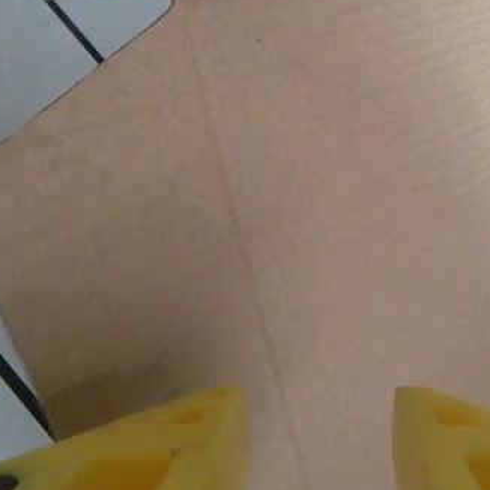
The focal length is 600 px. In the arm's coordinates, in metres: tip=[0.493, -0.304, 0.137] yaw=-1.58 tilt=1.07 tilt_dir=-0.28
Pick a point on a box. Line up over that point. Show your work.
Box: at (394, 157)
Spot straight below the gripper: (248, 444)
Offset right in the image ≈ 0.023 m
Offset up in the image ≈ 0.061 m
Image right, in the arm's axes = (cos(yaw), sin(yaw)) = (cos(-1.58), sin(-1.58)) = (-0.009, -1.000)
Image up, in the arm's axes = (-sin(yaw), cos(yaw)) = (1.000, -0.009)
Move = offset right × image right + offset up × image up = 0.023 × (-0.009, -1.000) + 0.061 × (1.000, -0.009) = (0.061, -0.024) m
Goal = tip + move = (0.493, -0.304) + (0.061, -0.024) = (0.554, -0.328) m
Length of the move = √(0.061² + (-0.024)²) = 0.066 m
Lined up to begin with (within 0.02 m)? 0.066 ≥ 0.02, so no
